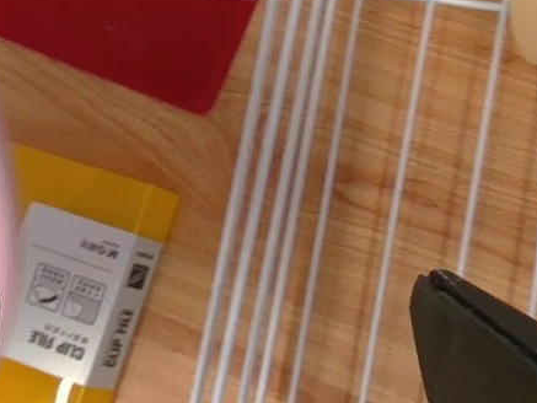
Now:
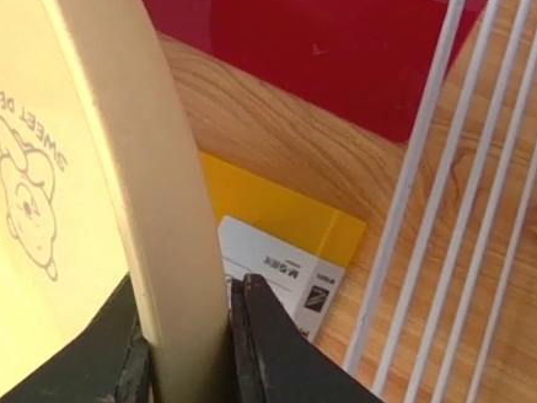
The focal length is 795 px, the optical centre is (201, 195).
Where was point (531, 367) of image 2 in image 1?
[345, 315]
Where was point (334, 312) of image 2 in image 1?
[155, 288]
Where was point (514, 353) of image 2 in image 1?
[331, 304]
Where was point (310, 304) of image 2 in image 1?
[132, 282]
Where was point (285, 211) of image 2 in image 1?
[98, 193]
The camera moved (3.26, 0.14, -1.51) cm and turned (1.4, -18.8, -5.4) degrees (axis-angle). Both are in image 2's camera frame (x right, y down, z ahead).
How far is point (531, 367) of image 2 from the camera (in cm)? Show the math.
Match in image 1: (345, 315)
Lens distortion: small
Corrected for the turn = (345, 315) rotated by (-1.4, 18.8, 5.4) degrees = (628, 379)
Shift in x = 628 - 531 = 97 px
Pixels from centre = 628 - 201 = 427 px
Depth = (focal length * move right - pixels from centre * move ahead) / shift = (795 * 3.26 - 427 * (-1.51)) / 97 = (2591.7 - (-644.77)) / 97 = 3236.47 / 97 = 33.4 cm
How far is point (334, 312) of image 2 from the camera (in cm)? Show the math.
Match in image 1: (155, 288)
Lens distortion: small
Corrected for the turn = (155, 288) rotated by (-1.4, 18.8, 5.4) degrees = (411, 319)
Shift in x = 411 - 334 = 77 px
Pixels from centre = 411 - 201 = 210 px
Depth = (focal length * move right - pixels from centre * move ahead) / shift = (795 * 3.26 - 210 * (-1.51)) / 77 = (2591.7 - (-317.1)) / 77 = 2908.8 / 77 = 37.8 cm
